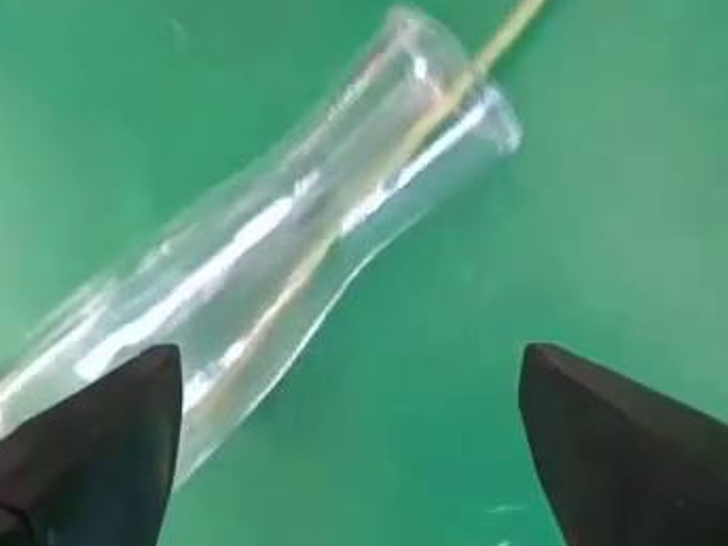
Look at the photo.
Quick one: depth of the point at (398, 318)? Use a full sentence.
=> The point at (398, 318) is at a depth of 17.8 centimeters.
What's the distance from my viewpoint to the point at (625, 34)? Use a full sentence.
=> The distance from the camera to the point at (625, 34) is 17.1 centimeters.
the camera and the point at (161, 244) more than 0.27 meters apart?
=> No
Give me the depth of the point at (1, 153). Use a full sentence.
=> The point at (1, 153) sits 22.5 centimeters from the camera.
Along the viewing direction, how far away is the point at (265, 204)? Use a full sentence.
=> The distance from the camera to the point at (265, 204) is 19.2 centimeters.
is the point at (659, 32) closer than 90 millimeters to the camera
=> No
